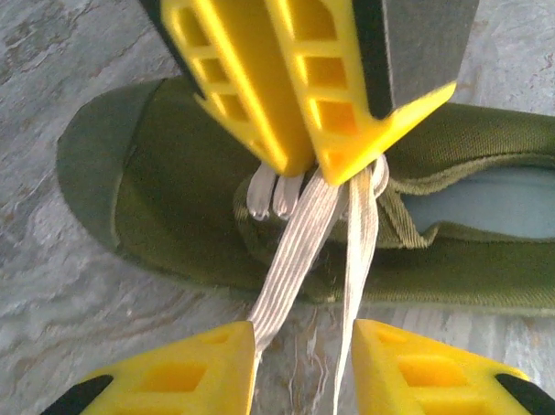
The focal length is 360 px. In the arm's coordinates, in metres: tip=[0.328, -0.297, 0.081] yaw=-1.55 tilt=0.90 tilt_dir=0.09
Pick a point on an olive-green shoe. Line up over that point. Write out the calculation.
Olive-green shoe: pixel (483, 199)
Going straight down, the gripper lands at: (317, 356)
Gap right in the image: about 0.066 m
Gap up in the image: about 0.053 m
Image right, in the arm's axes = (cos(yaw), sin(yaw)) = (cos(-1.55), sin(-1.55)) = (0.021, -1.000)
Image up, in the arm's axes = (-sin(yaw), cos(yaw)) = (1.000, 0.021)
Move = gap right * image right + gap up * image up = 0.066 * (0.021, -1.000) + 0.053 * (1.000, 0.021) = (0.054, -0.065) m
New position = tip + move = (0.328, -0.297) + (0.054, -0.065) = (0.382, -0.362) m
Length of the move = sqrt(0.054^2 + (-0.065)^2) = 0.085 m
Lined up before the move (within 0.02 m)? 0.085 >= 0.02, so no
